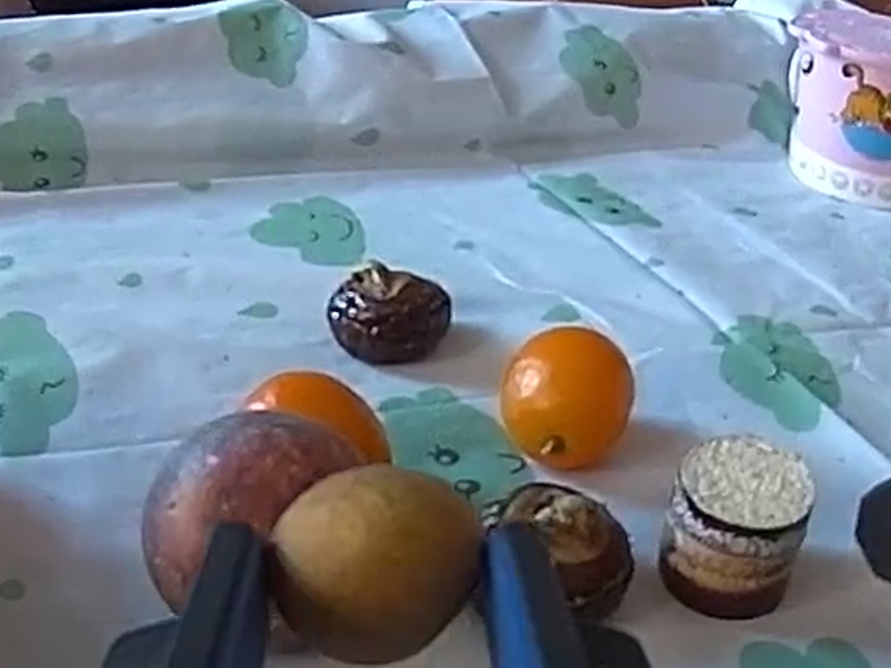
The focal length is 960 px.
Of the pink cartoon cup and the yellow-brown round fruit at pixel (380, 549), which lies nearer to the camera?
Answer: the yellow-brown round fruit
